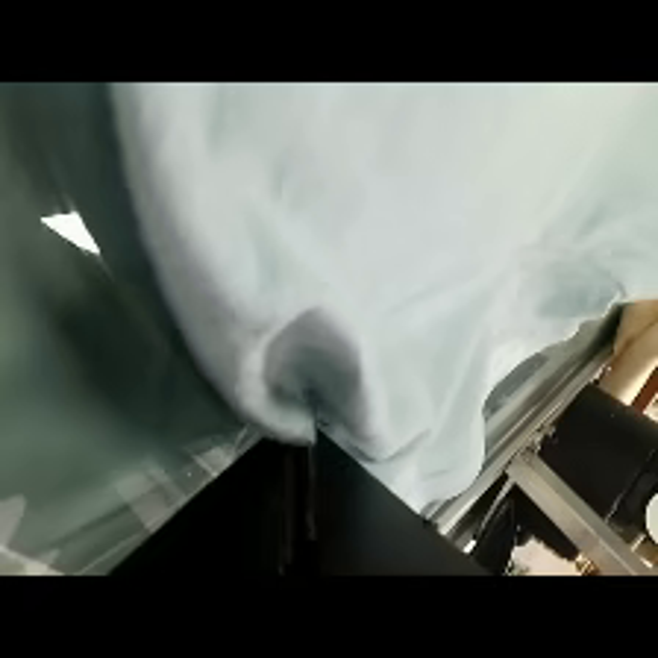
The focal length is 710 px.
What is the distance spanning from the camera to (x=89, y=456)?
137mm

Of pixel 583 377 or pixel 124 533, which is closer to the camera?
pixel 124 533

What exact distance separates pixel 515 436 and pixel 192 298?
0.41 m

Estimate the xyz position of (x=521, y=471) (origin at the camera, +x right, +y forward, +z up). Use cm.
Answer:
(15.1, 49.4, -9.2)

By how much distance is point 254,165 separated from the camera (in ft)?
0.42

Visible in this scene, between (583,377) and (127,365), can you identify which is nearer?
(127,365)

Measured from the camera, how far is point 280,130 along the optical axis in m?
0.13

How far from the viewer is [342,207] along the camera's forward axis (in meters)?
0.16

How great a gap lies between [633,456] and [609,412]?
41mm

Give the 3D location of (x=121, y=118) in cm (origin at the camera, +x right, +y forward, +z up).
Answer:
(-2.6, 9.9, 3.1)

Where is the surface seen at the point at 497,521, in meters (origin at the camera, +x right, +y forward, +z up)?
(0.158, 0.583, -0.150)

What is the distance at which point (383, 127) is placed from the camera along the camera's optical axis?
0.497 ft

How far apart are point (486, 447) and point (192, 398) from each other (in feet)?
1.18

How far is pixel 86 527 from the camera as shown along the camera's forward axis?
150 mm

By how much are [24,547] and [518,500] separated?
493 mm

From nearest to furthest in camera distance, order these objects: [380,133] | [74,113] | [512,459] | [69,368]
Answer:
[74,113] → [69,368] → [380,133] → [512,459]

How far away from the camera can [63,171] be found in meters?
0.10

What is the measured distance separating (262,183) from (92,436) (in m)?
0.06

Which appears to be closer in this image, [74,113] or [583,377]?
[74,113]

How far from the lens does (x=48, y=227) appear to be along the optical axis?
0.330ft

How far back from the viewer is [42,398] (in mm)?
119

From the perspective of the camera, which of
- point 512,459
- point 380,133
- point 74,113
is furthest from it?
point 512,459
